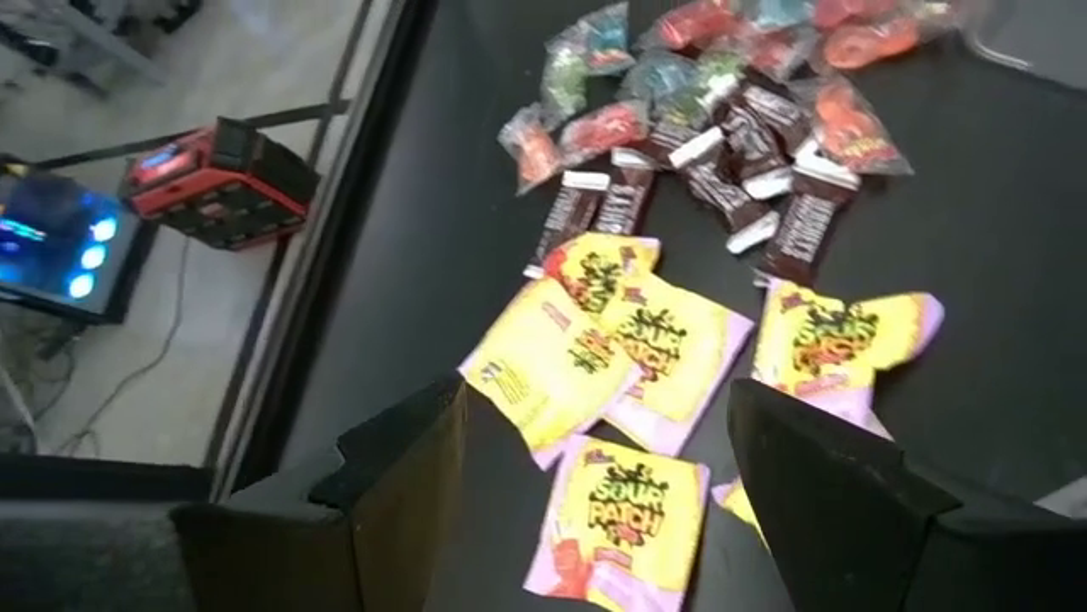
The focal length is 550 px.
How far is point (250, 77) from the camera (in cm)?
236.1
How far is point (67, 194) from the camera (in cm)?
215.5
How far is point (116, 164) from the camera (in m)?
2.635
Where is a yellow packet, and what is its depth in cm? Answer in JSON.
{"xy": [681, 334], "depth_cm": 27.9}
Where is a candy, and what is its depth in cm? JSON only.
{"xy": [527, 141], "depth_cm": 37.4}
